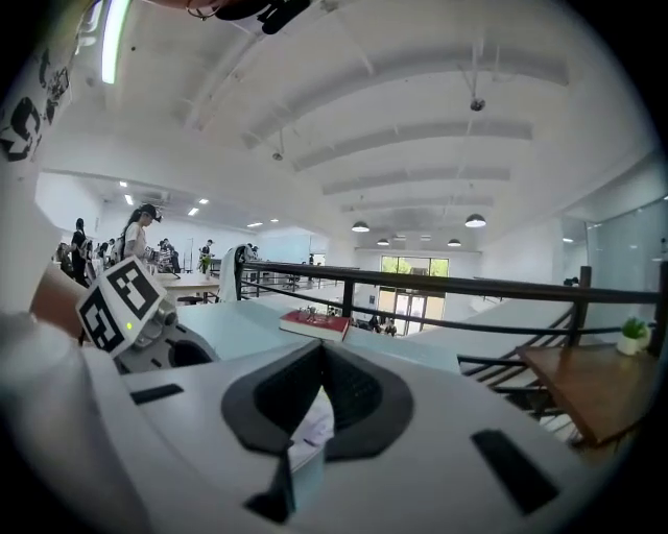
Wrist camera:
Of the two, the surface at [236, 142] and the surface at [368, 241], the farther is the surface at [368, 241].
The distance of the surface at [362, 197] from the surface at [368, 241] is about 2.0 metres.
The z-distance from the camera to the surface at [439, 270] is 5.4 metres.
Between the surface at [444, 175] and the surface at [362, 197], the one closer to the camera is the surface at [444, 175].
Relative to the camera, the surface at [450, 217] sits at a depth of 4.8 metres.
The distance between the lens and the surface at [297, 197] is 4.5 metres.
